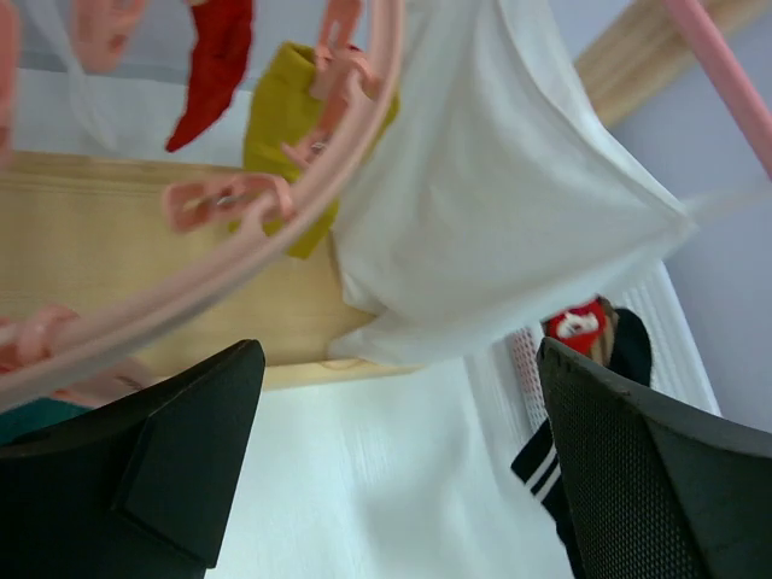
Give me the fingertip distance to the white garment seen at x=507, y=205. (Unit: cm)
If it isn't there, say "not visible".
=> around 20.8 cm
